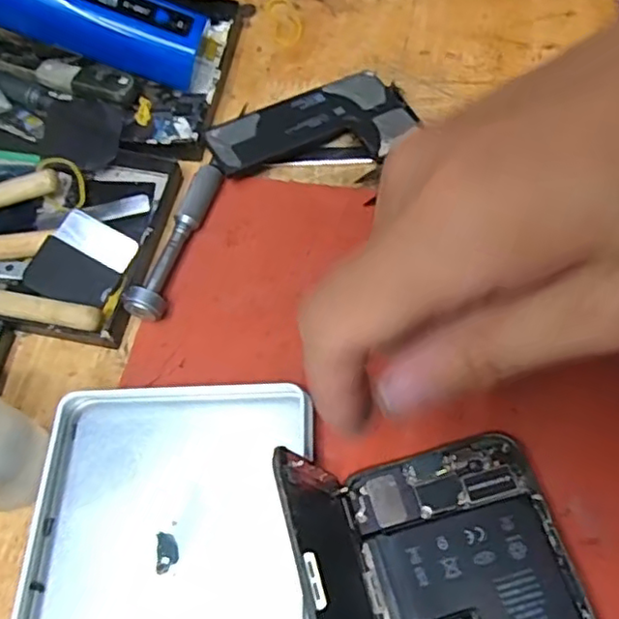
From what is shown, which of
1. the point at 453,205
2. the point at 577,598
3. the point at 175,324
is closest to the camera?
the point at 453,205

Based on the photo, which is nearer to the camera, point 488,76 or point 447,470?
point 447,470

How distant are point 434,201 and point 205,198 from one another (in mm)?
181

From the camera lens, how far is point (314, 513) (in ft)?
0.736

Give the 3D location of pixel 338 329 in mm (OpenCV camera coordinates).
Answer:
(7, 5, 157)

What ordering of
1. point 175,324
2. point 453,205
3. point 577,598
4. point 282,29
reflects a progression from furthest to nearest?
1. point 282,29
2. point 175,324
3. point 577,598
4. point 453,205

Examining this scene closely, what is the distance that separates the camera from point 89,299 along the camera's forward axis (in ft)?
0.932

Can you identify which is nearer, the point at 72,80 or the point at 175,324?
the point at 175,324

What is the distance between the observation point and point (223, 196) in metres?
0.309

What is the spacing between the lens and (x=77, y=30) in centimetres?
31.8

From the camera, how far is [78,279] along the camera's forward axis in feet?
0.943

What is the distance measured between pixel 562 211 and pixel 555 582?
5.57 inches

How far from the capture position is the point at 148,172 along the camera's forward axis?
323 mm

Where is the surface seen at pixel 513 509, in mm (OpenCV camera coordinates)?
(73, 72, 230)

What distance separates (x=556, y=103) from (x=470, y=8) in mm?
243

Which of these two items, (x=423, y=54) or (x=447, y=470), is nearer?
(x=447, y=470)

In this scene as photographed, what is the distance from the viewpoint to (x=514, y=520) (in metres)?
0.228

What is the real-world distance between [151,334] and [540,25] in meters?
0.263

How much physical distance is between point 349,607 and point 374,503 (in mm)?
38

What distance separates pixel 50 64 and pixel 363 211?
7.38 inches

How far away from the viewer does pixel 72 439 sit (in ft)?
0.854

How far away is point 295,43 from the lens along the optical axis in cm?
35.8

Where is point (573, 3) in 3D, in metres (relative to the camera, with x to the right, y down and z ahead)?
(0.144, -0.167, 0.351)
